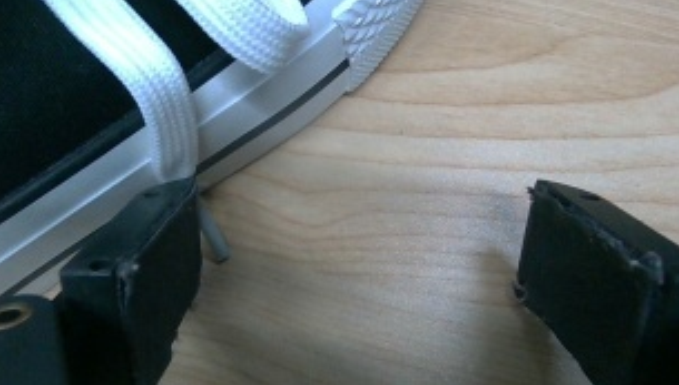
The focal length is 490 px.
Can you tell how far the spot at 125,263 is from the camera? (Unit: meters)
0.060 meters
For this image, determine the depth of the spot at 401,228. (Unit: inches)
4.4 inches
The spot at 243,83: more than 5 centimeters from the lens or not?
yes
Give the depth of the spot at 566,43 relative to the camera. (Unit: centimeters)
14.1 centimeters
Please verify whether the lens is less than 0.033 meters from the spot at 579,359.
no
